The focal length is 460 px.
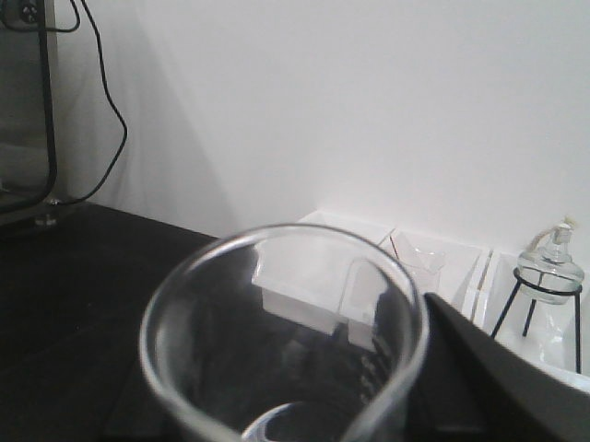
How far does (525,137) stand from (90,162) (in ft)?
3.206

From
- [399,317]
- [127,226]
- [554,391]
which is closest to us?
[554,391]

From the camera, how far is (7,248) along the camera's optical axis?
0.886 meters

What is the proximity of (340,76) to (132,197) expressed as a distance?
2.008 ft

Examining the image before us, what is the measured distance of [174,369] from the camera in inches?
3.79

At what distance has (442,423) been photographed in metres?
0.076

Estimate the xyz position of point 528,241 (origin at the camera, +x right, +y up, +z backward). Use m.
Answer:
(0.367, -0.058, -0.718)

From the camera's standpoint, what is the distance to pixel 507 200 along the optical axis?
718 mm

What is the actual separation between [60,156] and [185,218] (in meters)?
0.297

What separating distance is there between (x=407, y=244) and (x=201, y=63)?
1.793 ft

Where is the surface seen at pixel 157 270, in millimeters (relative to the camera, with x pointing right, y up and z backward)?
(-251, -121, -835)

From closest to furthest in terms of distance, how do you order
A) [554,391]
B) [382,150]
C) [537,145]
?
[554,391] < [537,145] < [382,150]

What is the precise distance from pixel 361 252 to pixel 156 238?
92.0cm

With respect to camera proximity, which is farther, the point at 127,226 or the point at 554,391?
the point at 127,226

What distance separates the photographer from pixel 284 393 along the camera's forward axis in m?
0.120

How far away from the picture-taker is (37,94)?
0.933 meters

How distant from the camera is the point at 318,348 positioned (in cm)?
12.6

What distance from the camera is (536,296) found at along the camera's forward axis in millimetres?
590

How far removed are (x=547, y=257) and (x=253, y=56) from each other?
0.604 metres

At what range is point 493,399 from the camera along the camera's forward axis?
0.249 ft

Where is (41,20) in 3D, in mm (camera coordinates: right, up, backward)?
(-490, 358, -889)

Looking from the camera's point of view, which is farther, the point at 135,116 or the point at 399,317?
the point at 135,116

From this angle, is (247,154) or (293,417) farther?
(247,154)
